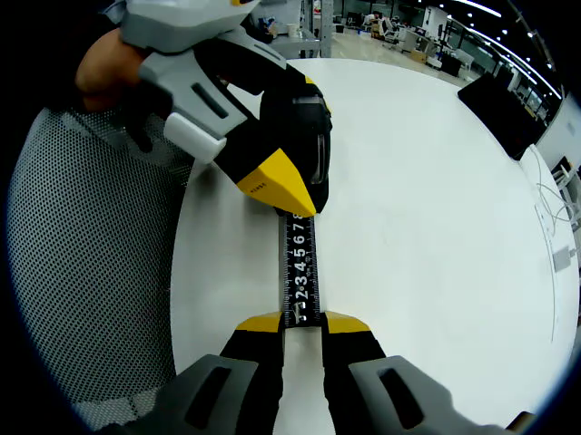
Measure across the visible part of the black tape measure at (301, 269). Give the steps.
Physical size ≈ 2.2 cm
Endpoints: (284, 271), (316, 269)
Size in pixels = √((316 - 284)² + (271 - 269)²) = 32 px
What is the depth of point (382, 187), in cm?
16.7
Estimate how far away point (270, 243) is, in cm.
14.9
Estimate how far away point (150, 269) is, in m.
0.14
